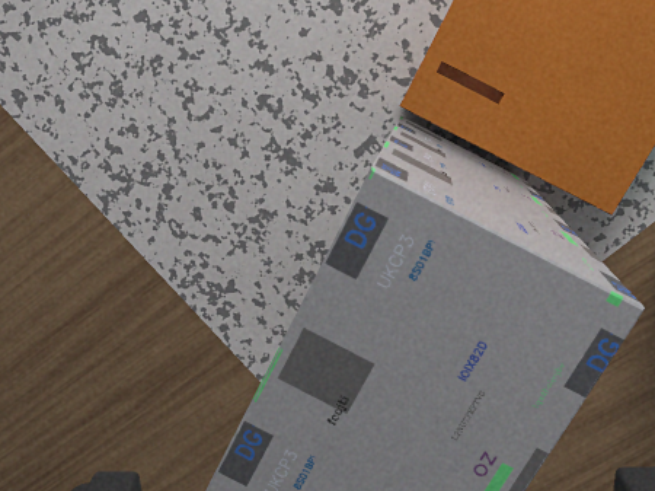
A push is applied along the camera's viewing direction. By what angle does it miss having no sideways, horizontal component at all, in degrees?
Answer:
about 17 deg
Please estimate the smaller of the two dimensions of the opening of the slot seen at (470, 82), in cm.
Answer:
about 0.6 centimetres
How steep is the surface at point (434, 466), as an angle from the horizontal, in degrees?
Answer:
about 0 deg
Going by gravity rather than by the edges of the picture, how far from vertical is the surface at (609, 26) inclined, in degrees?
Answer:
about 90 deg
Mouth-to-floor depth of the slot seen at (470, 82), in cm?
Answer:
about 0.6 centimetres
